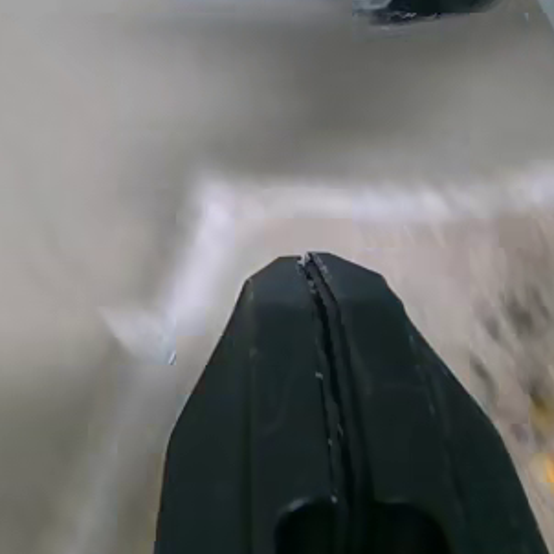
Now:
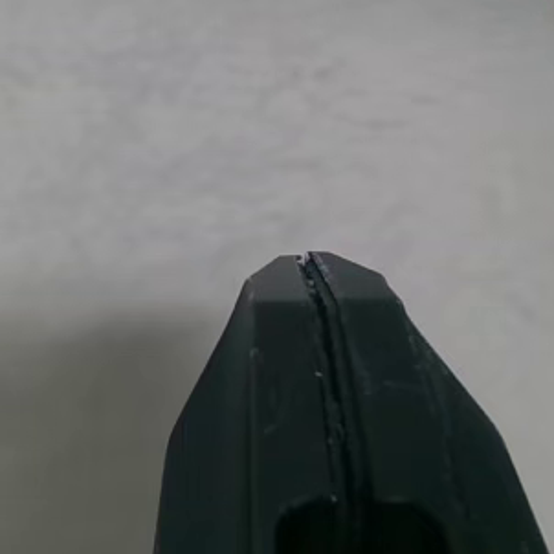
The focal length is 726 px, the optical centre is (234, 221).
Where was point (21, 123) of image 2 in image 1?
[175, 268]
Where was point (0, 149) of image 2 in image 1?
[161, 290]
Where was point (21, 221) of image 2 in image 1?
[183, 354]
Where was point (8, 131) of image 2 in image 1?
[165, 274]
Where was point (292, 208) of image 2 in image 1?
hidden
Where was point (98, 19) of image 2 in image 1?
[229, 176]
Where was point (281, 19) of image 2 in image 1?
[380, 188]
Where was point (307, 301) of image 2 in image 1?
on the gripper
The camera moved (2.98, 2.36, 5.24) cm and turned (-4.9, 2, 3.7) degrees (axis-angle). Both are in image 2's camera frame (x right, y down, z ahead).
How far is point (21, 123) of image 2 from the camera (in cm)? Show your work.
In image 1: (175, 268)
Lens distortion: small
Corrected for the turn = (175, 268) rotated by (4.9, -2, -3.7) degrees = (151, 210)
Shift in x = 151 - 21 = 130 px
Pixels from centre = 151 - 234 = -83 px
Depth = (focal length * move right - pixels from centre * move ahead) / shift = (726 * 2.98 - (-83) * 5.24) / 130 = (2163.48 - (-434.92)) / 130 = 2598.4 / 130 = 20.0 cm
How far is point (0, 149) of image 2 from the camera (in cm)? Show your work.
In image 1: (161, 290)
Lens distortion: small
Corrected for the turn = (161, 290) rotated by (4.9, -2, -3.7) degrees = (138, 233)
Shift in x = 138 - 0 = 138 px
Pixels from centre = 138 - 234 = -96 px
Depth = (focal length * move right - pixels from centre * move ahead) / shift = (726 * 2.98 - (-96) * 5.24) / 138 = (2163.48 - (-503.04)) / 138 = 2666.52 / 138 = 19.3 cm
